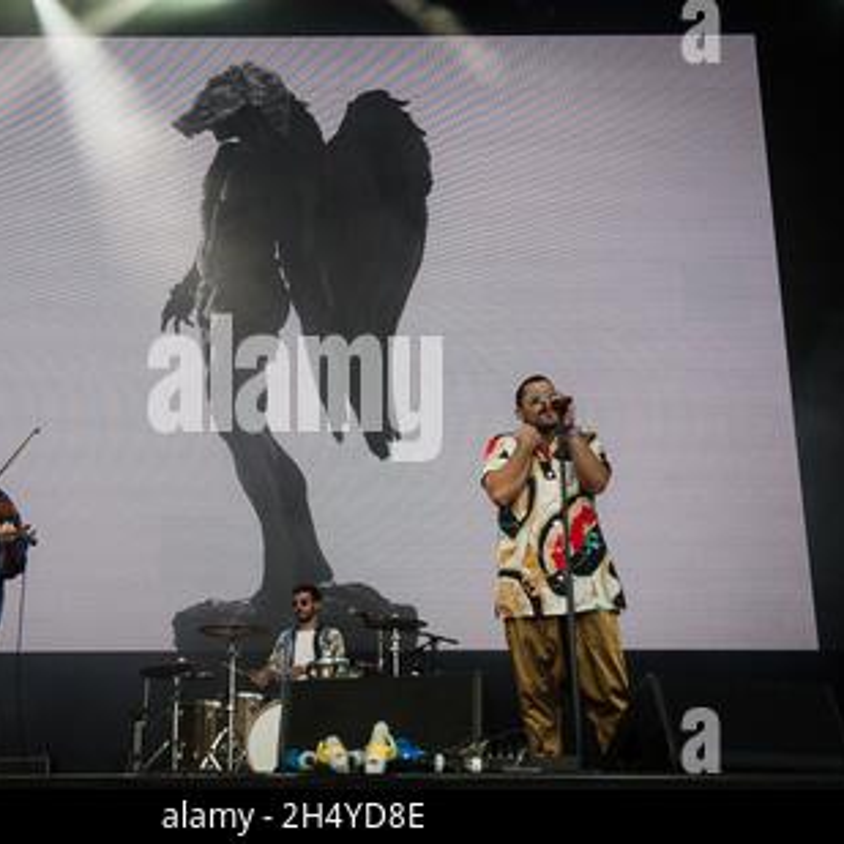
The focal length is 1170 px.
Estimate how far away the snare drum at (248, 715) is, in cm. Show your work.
Edge pixels: (261, 693), (237, 743)
Real span ≈ 25.7 cm
Apparent span = sqrt((261 - 237)^2 + (743 - 693)^2) = 55 px
Distance = focal length * real span / apparent span = 1170 * 25.7 / 55 = 546.7 cm
